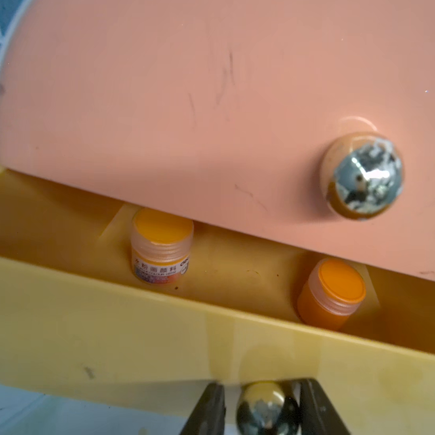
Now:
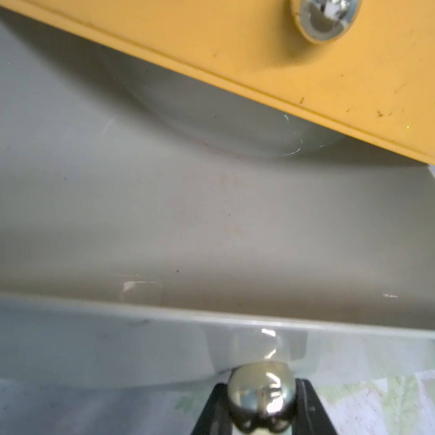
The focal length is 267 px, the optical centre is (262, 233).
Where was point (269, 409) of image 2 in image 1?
moved
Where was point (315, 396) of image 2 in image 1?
on the gripper
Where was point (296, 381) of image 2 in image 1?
on the gripper
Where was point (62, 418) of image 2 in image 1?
out of view
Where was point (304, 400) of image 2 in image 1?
on the gripper
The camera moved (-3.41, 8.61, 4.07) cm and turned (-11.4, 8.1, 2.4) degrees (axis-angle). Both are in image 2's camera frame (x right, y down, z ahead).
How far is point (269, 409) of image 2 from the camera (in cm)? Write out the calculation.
Same point in image 1: it moved, so can't triangulate
Estimated depth ≈ 8.0 cm
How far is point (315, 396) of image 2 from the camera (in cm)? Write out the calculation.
Same point in image 1: it moves with the camera, so can't triangulate
Estimated depth ≈ 8.3 cm
